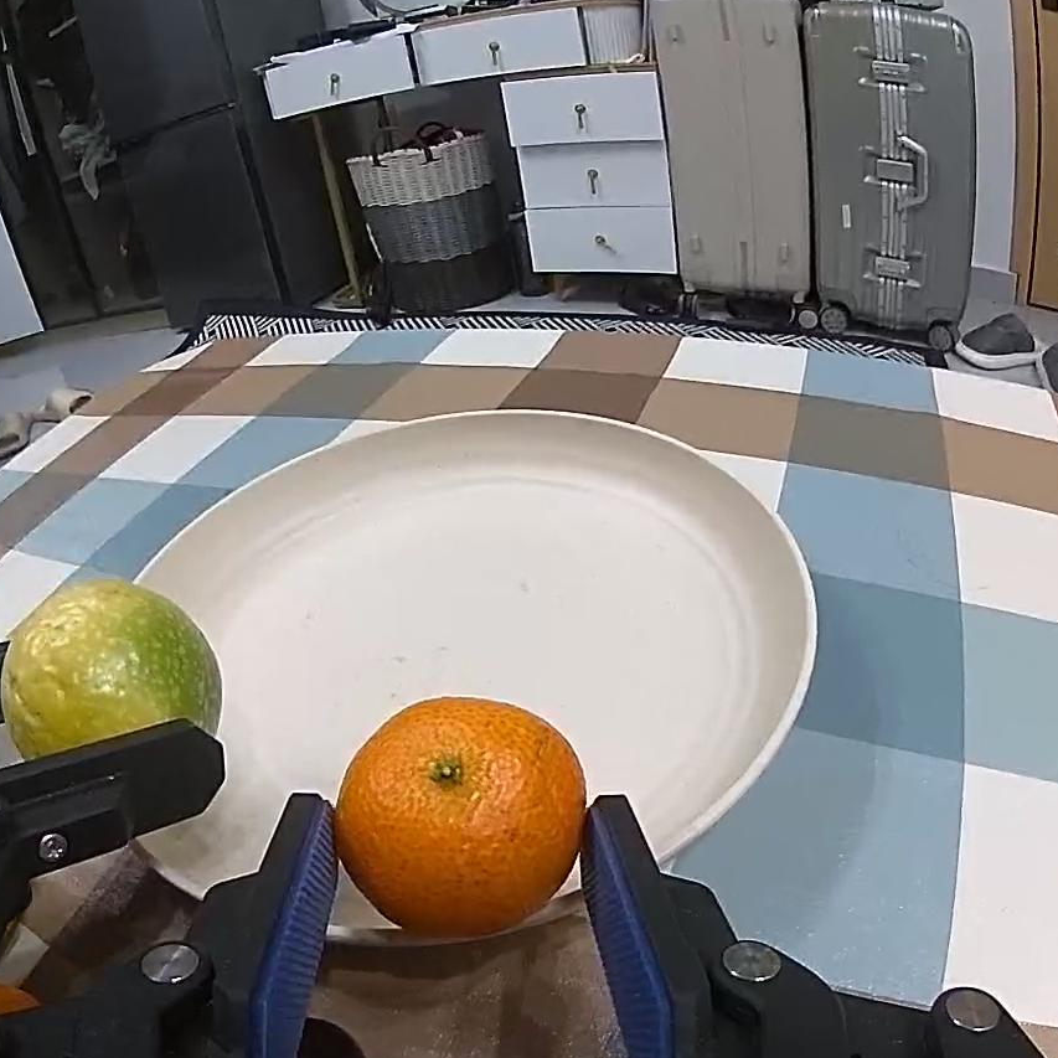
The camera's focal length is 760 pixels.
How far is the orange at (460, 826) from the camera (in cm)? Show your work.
True span ≈ 3.7 cm
Edge pixels: (460, 698), (460, 937)
Apparent span = 937 - 698 = 239 px
Depth = focal length × true span / apparent span = 760 × 3.7 / 239 = 11.8 cm
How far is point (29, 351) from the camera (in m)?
2.741
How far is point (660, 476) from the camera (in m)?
0.234
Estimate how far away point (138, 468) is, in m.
0.362
